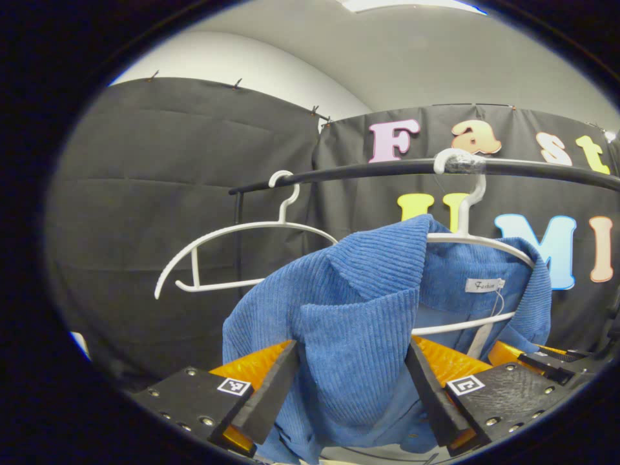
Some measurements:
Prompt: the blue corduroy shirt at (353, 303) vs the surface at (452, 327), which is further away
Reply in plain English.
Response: The surface at (452, 327).

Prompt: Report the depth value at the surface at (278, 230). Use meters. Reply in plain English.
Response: The surface at (278, 230) sits about 1.067m away.

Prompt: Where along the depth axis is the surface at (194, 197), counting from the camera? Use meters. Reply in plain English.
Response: 0.825m from the camera.

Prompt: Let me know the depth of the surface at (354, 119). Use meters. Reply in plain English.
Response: Roughly 1.067m from the viewpoint.

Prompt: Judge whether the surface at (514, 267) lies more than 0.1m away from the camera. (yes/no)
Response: yes

